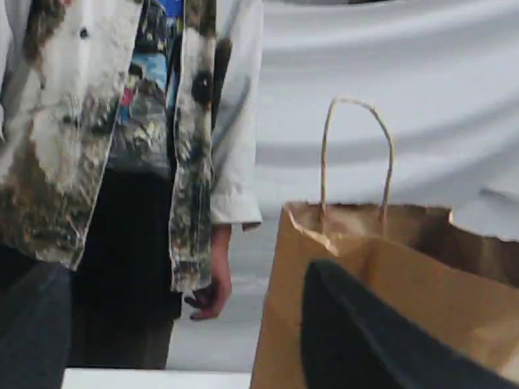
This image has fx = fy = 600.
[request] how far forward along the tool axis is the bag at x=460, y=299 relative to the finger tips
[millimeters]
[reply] 187 millimeters
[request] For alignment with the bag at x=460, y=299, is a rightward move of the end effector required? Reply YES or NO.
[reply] YES
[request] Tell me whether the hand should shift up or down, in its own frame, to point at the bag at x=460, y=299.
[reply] down
